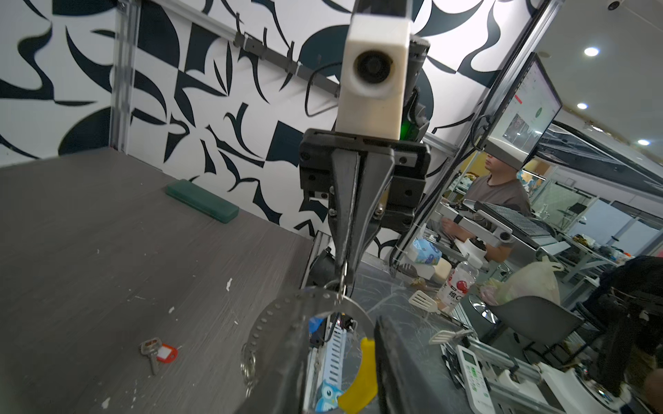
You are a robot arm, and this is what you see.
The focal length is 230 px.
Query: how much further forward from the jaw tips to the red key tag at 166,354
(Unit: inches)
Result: 6.5 inches
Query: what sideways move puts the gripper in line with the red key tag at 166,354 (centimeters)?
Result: Left by 27.2 centimeters
